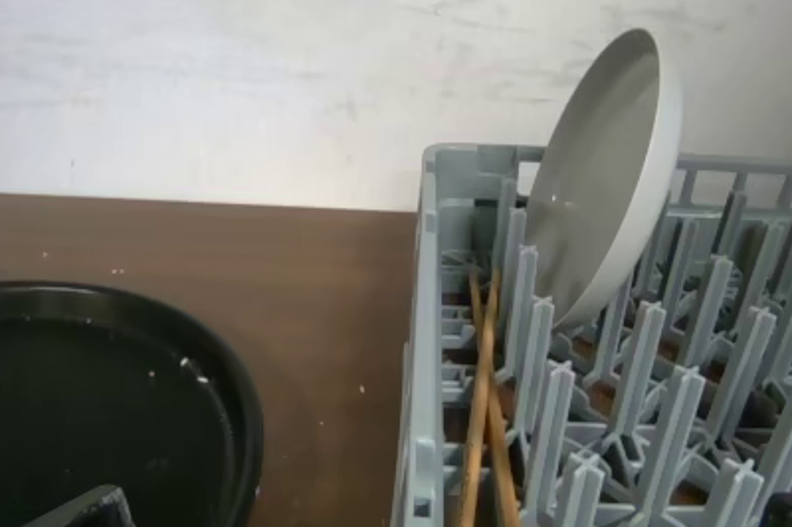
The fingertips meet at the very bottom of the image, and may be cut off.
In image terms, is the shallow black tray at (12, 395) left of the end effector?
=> yes
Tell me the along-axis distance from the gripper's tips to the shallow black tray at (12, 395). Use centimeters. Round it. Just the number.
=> 23
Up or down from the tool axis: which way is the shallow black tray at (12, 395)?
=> down
